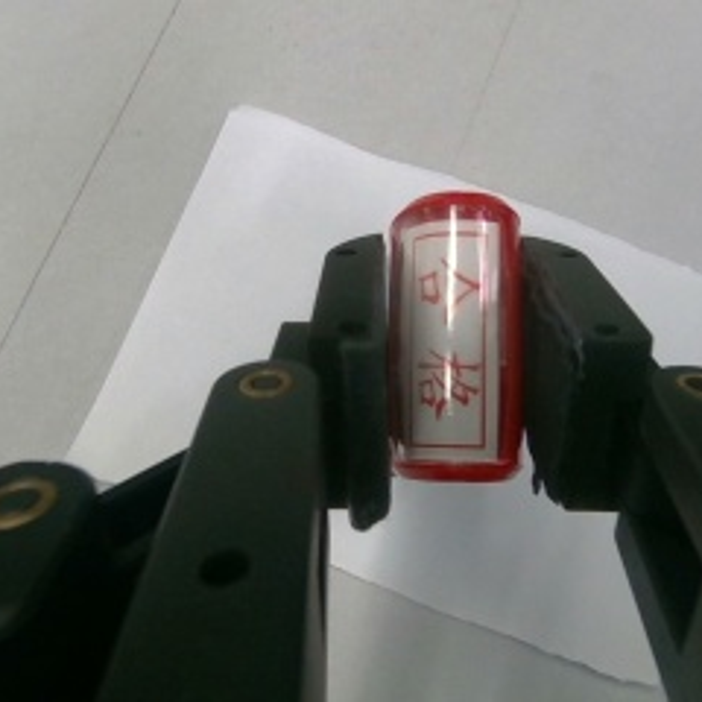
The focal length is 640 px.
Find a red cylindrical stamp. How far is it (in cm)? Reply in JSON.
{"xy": [454, 352], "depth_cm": 10.2}
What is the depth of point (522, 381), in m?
0.104
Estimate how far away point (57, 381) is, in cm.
16.2
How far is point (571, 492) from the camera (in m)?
0.091
